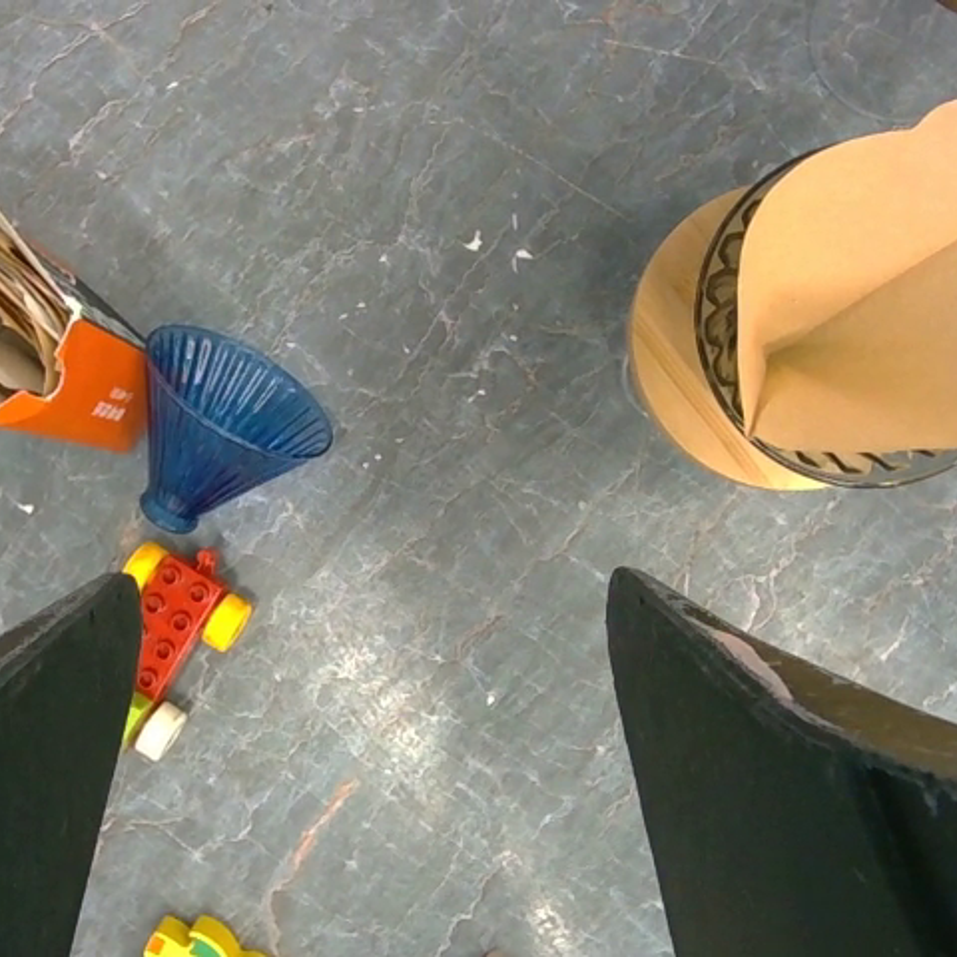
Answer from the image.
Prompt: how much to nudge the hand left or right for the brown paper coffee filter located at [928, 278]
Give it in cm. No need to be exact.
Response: Right 19 centimetres.

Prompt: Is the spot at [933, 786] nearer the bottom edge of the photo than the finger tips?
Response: Yes.

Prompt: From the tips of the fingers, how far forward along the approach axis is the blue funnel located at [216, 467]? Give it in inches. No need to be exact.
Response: 6 inches.

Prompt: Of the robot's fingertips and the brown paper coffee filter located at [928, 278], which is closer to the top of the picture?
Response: The brown paper coffee filter located at [928, 278].

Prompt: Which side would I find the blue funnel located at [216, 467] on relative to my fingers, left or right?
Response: Left.

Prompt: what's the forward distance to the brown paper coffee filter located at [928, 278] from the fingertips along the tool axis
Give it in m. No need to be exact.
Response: 0.15 metres.

